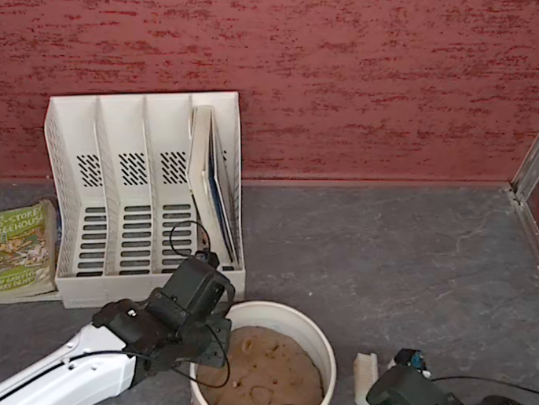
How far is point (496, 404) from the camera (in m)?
0.56
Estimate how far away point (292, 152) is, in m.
1.21
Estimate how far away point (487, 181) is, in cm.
127.3
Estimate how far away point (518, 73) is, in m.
1.06
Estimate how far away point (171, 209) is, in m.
1.18
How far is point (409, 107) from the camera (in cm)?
111.9
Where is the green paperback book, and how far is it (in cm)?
(18, 263), 104.9 cm
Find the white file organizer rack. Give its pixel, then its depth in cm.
(152, 183), 113.9 cm
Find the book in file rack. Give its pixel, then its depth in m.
(214, 189), 0.920 m
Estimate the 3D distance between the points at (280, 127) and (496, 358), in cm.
58.6
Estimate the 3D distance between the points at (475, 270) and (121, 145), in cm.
71.9
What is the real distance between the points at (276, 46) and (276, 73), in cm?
6.0
